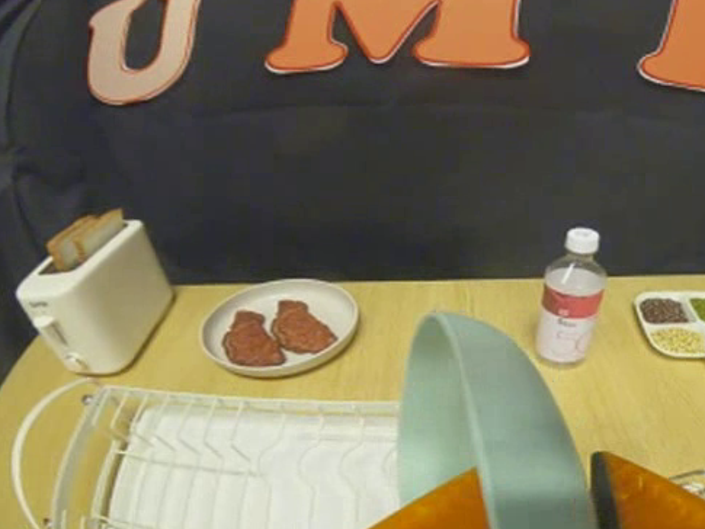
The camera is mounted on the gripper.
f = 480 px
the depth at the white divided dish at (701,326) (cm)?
about 45.6 centimetres
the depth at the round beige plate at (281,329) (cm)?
about 55.0 centimetres
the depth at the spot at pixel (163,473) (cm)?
about 37.9 centimetres
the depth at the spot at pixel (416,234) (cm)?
about 64.4 centimetres
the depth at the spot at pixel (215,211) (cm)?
about 68.5 centimetres
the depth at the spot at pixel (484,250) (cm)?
about 63.6 centimetres
